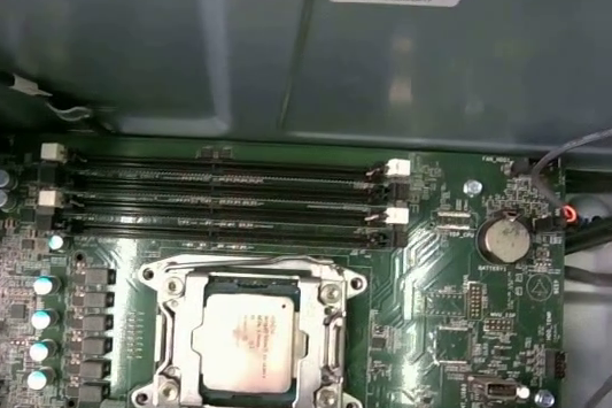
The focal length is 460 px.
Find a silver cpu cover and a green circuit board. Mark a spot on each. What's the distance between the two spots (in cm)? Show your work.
Silver cpu cover: at (260, 340), depth ≈ 19.7 cm
Green circuit board: at (446, 317), depth ≈ 20.6 cm
Gap across the image ≈ 8.5 cm
Depth gap = 20.6 - 19.7 = 0.9 cm
Straight-line distance = sqrt(gap across the image^2 + depth gap^2) = sqrt(8.5^2 + 0.9^2) = 8.5 cm
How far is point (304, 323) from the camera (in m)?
0.20
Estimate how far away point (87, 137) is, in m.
0.21
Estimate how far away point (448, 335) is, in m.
0.20
